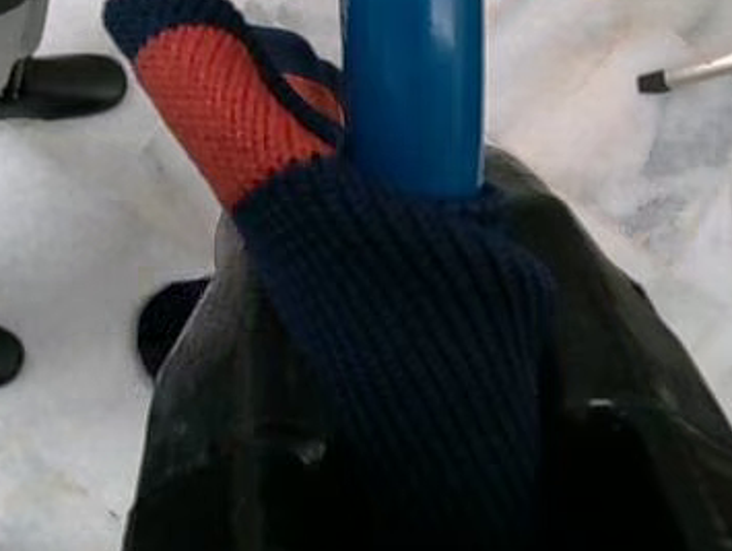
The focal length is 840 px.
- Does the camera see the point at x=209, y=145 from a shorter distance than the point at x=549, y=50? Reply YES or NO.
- YES
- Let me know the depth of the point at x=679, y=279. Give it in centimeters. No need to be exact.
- around 104 cm
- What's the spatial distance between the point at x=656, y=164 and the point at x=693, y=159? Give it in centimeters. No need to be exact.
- around 5 cm
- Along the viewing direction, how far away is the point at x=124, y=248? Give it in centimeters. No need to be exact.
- around 88 cm
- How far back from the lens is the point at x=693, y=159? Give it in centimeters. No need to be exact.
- around 106 cm
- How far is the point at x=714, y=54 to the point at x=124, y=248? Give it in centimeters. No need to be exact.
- around 78 cm
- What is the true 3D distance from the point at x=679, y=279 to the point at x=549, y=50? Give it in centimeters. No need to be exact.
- around 33 cm
